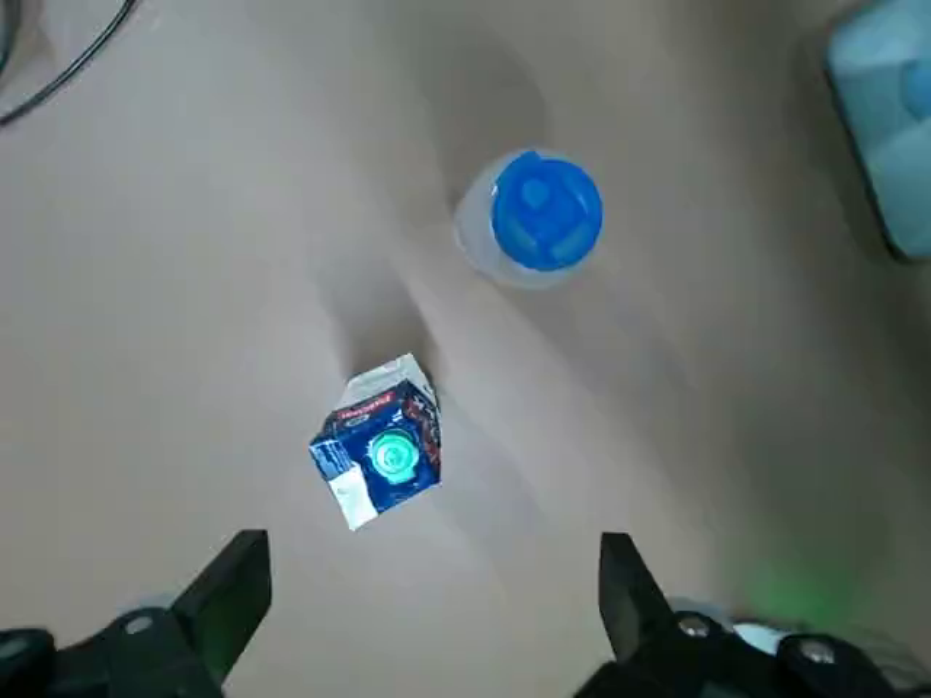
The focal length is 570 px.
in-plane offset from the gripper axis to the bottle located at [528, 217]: right by 3.9 cm; up by 10.7 cm
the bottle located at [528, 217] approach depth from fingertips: 17.3 cm
